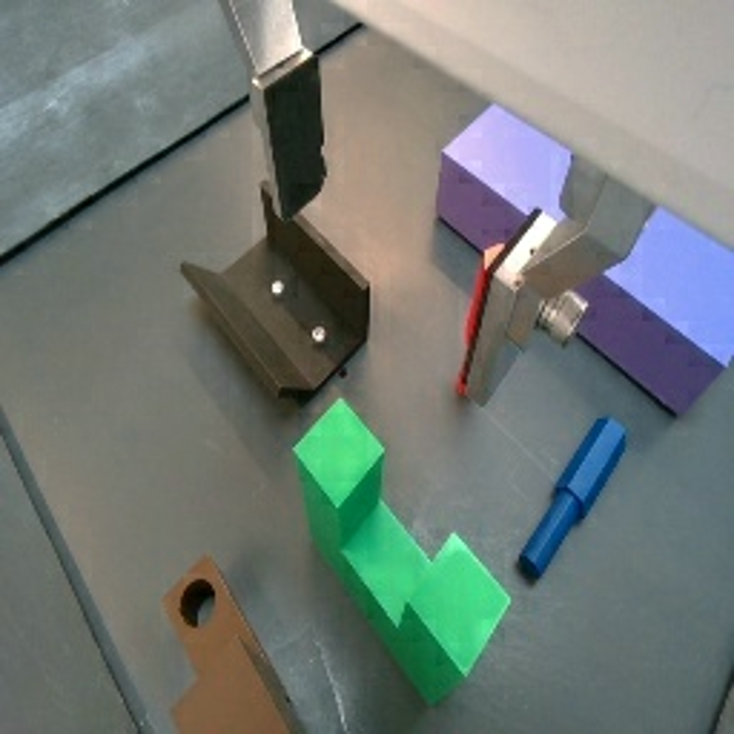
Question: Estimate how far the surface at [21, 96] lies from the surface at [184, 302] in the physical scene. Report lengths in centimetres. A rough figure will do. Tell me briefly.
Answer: My estimate is 21 centimeters.

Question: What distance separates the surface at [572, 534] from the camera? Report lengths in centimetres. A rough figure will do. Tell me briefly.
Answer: 29 centimeters, roughly.

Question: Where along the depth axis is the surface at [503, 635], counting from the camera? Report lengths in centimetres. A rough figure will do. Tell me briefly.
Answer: The camera is 26 centimeters from the surface at [503, 635].

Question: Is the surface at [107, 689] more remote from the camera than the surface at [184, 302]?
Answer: No.

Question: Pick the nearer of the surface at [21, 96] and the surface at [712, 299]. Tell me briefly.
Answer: Should be the surface at [712, 299].

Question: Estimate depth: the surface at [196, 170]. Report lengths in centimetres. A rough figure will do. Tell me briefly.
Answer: Close to 44 centimeters.

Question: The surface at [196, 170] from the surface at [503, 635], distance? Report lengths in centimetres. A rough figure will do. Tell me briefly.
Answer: I get 40 centimeters.

